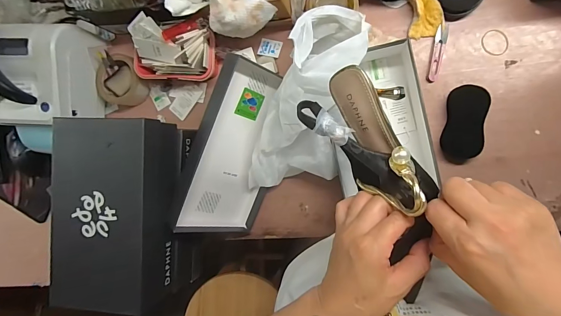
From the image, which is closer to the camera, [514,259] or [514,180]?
[514,259]

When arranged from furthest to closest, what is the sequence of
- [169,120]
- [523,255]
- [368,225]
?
[169,120] → [368,225] → [523,255]

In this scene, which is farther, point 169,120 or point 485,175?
point 169,120

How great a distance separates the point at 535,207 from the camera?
215 mm

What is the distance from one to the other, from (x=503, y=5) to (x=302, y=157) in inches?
17.70

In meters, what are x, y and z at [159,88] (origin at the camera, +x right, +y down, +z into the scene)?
(-0.248, -0.145, 0.672)

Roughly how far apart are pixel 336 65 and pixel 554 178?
0.435 metres

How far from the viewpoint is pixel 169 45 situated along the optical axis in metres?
0.586

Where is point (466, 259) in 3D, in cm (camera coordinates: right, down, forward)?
(13.3, 7.2, 21.7)

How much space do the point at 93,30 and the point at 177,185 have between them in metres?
0.409

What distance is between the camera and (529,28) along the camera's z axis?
1.648 feet

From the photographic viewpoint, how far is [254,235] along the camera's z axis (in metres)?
0.651

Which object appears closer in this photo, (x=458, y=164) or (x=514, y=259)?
(x=514, y=259)

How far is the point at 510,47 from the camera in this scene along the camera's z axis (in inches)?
20.33

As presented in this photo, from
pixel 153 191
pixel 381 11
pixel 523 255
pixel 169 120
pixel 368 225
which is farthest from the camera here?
pixel 169 120

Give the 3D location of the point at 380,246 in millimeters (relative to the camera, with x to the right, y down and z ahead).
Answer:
(84, 73, 258)

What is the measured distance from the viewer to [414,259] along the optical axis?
274mm

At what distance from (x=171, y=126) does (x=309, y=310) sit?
39.0cm

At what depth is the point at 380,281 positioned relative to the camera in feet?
0.861

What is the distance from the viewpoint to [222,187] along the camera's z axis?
603 millimetres

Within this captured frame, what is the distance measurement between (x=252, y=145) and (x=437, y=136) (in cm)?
34.6

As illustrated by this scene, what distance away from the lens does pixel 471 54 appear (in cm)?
53.1

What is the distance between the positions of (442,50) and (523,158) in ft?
0.788
